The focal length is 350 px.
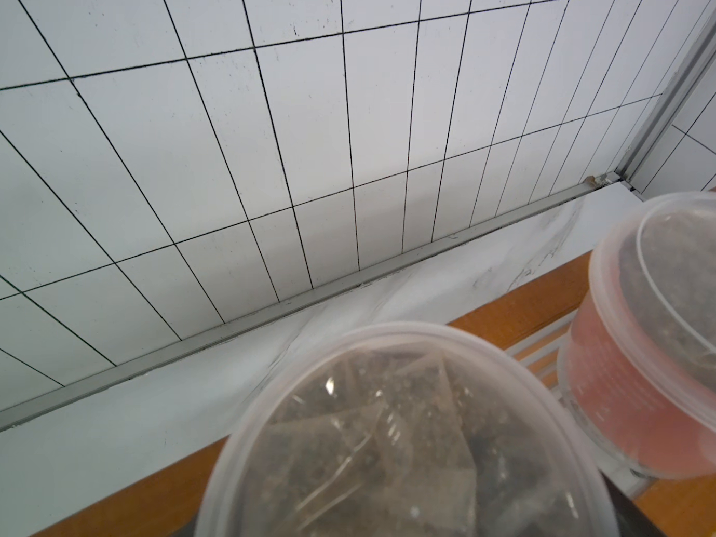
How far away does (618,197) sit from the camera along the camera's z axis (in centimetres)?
60.8

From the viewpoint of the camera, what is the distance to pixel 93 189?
0.32 metres

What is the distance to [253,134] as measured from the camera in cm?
33.8

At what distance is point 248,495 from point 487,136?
1.622 ft

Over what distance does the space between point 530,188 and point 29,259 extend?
659 millimetres

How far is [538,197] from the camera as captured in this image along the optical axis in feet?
2.06

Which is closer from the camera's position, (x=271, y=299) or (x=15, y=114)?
(x=15, y=114)

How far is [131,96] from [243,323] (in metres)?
0.28

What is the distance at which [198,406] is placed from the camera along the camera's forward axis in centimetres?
41.2

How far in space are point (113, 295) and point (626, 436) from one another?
1.471 feet

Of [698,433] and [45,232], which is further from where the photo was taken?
[45,232]

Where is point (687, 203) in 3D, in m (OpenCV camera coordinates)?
(0.105, -0.019, 0.104)

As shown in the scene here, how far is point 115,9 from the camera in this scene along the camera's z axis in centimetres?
24.6

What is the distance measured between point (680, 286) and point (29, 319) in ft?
1.64

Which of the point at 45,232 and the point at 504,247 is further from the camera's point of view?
the point at 504,247

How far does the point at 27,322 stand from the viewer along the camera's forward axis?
37.4 cm

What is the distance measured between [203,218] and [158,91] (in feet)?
0.39

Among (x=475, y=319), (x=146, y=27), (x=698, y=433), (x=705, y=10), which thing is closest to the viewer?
(x=698, y=433)

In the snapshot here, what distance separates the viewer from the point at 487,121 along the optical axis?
450 mm

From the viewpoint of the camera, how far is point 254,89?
0.31m

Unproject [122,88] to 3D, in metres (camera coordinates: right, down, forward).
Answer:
(-0.169, -0.122, 0.277)

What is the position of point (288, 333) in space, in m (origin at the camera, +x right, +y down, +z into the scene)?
(-0.087, 0.081, 0.463)

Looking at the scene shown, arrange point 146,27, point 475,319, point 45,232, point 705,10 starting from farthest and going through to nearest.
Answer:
point 705,10 > point 45,232 > point 146,27 > point 475,319
